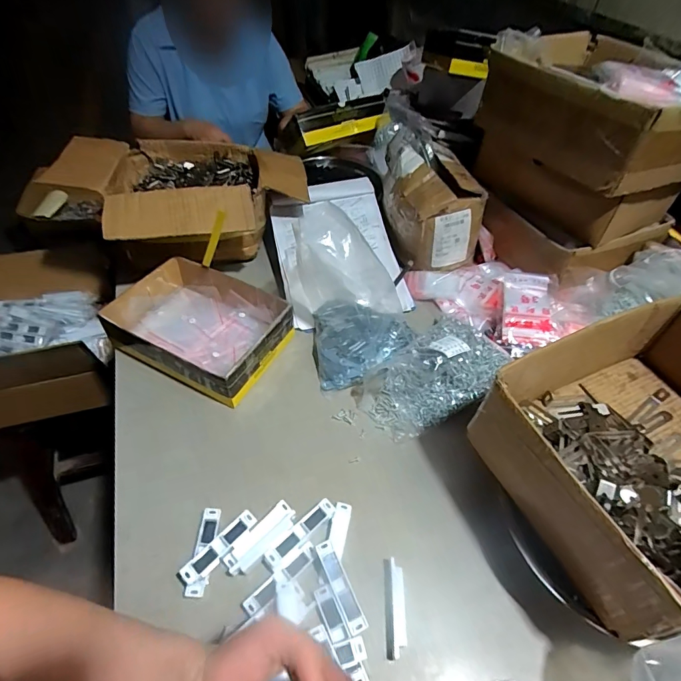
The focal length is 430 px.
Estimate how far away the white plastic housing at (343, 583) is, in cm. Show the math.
Endpoints: (321, 543), (360, 633)
True size ≈ 10.9 cm
Size in pixels = √((360 − 321)² + (633 − 543)²) = 98 px
Distance from the camera = focal length × true size / size in pixels = 430 × 10.9 / 98 = 47.8 cm
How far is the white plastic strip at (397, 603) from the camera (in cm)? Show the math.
Endpoints: (392, 557), (395, 661)
True size ≈ 11.4 cm
Size in pixels = √((395 − 392)² + (661 − 557)²) = 104 px
Distance from the camera = focal length × true size / size in pixels = 430 × 11.4 / 104 = 47.1 cm
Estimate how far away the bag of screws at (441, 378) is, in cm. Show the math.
Endpoints: (375, 423), (488, 338)
True size ≈ 21.3 cm
Size in pixels = √((488 − 375)² + (423 − 338)²) = 141 px
Distance from the camera = focal length × true size / size in pixels = 430 × 21.3 / 141 = 65.0 cm
